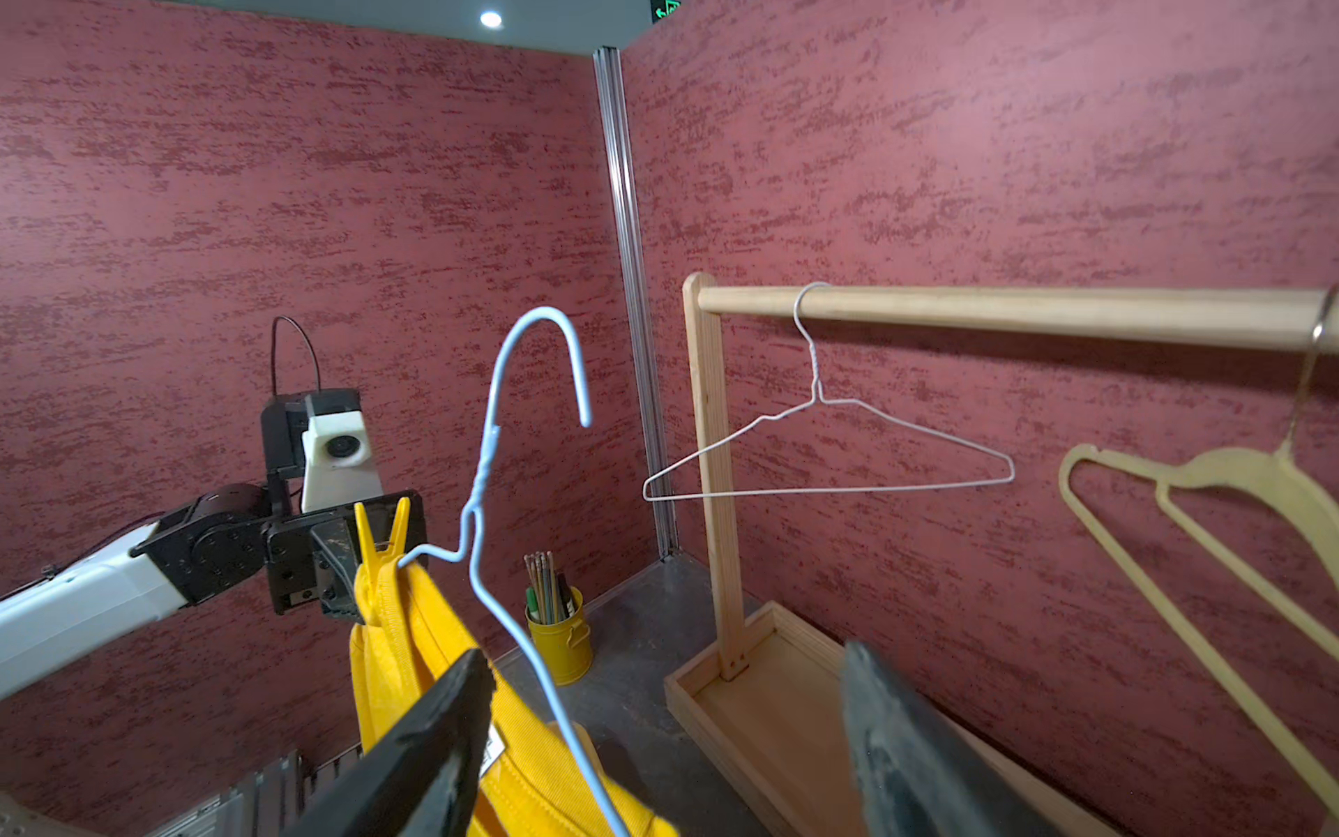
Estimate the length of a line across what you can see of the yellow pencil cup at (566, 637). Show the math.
Real size ≈ 8.6 cm
Edge pixels: (539, 651), (588, 627)
Apparent size = sqrt((588 - 539)^2 + (651 - 627)^2) = 55 px
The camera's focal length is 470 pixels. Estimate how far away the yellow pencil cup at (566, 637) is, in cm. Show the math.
Depth = focal length * real size / apparent size = 470 * 8.6 / 55 = 73.5 cm
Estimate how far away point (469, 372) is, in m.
0.786
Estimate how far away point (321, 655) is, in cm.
72.0
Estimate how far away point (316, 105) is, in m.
0.610
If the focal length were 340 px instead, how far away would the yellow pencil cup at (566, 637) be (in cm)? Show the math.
Depth = focal length * real size / apparent size = 340 * 8.6 / 55 = 53.2 cm
